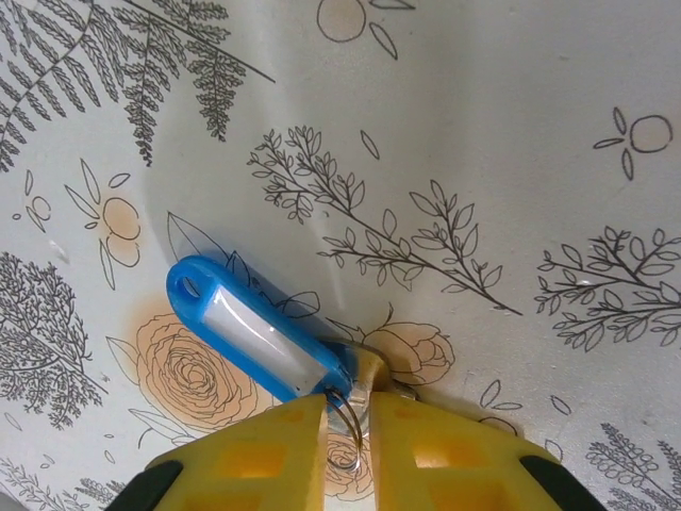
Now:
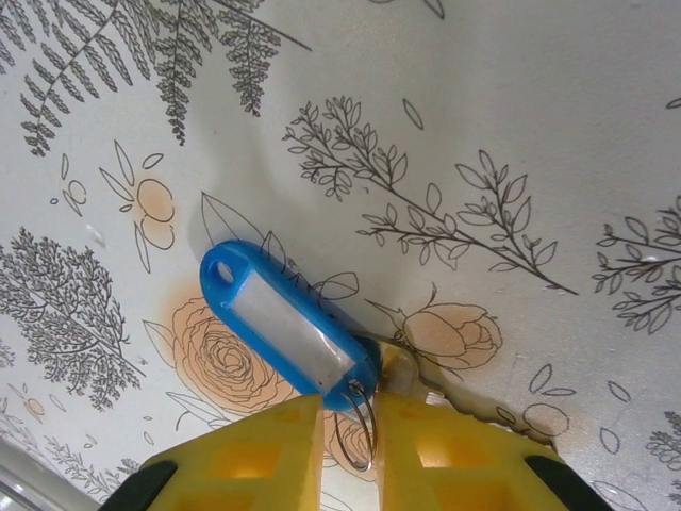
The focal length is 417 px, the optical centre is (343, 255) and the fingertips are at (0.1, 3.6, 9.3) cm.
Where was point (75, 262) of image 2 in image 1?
[36, 278]
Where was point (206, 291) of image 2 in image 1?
[175, 304]
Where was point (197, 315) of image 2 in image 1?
[161, 332]
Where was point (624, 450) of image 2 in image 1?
[566, 460]
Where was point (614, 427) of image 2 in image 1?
[557, 439]
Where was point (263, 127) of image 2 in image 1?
[228, 151]
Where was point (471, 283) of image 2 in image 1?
[425, 303]
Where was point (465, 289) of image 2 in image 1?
[419, 308]
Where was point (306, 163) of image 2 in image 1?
[270, 187]
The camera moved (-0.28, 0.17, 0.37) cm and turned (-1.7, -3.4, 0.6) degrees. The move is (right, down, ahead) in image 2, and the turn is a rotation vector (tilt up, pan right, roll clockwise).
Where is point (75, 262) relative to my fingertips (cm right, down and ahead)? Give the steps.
In image 1: (36, 278)
Lens distortion: small
With the camera's turn undone = (36, 278) rotated by (1.7, 3.4, -0.6) degrees = (73, 268)
Shift in y = 268 - 262 = 6 px, too small to triangulate
Estimated depth ≈ 11.4 cm
Right of the camera = (x - centre x) * depth / focal length = (75 - 343) * 11.4 / 417 = -7.3 cm
Down from the camera = (y - centre y) * depth / focal length = (262 - 255) * 11.4 / 417 = 0.2 cm
From the fingertips = (right, down, depth) - fingertips = (-7.3, 0.2, 11.4) - (0.1, 3.6, 9.3) = (-7.4, -3.4, 2.1) cm
Would closing now pinch that exact spot? no
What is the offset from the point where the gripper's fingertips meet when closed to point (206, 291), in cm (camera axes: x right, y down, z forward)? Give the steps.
In image 1: (175, 304)
Lens distortion: small
With the camera's turn undone = (175, 304) rotated by (1.7, 3.4, -0.6) degrees = (204, 292)
Shift in x = 204 - 206 = -2 px, too small to triangulate
Estimated depth ≈ 9.8 cm
Right of the camera = (x - centre x) * depth / focal length = (206 - 343) * 9.8 / 417 = -3.2 cm
Down from the camera = (y - centre y) * depth / focal length = (291 - 255) * 9.8 / 417 = 0.8 cm
From the fingertips = (right, down, depth) - fingertips = (-3.2, 0.8, 9.8) - (0.1, 3.6, 9.3) = (-3.3, -2.8, 0.5) cm
Would closing now pinch that exact spot? no
